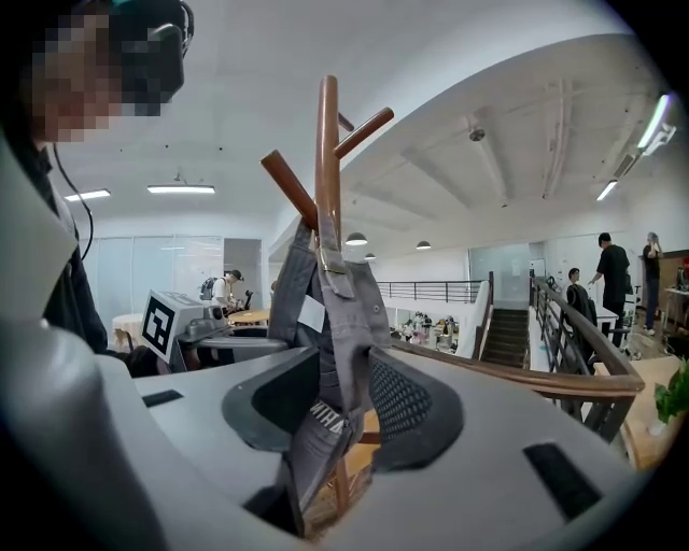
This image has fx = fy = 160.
point [295, 301] distance from viewpoint - 16 centimeters
point [247, 173] distance from viewpoint - 290 centimeters
point [370, 255] distance from viewpoint - 791 centimeters
point [371, 222] distance from viewpoint - 565 centimeters
point [469, 145] distance from viewpoint - 211 centimeters
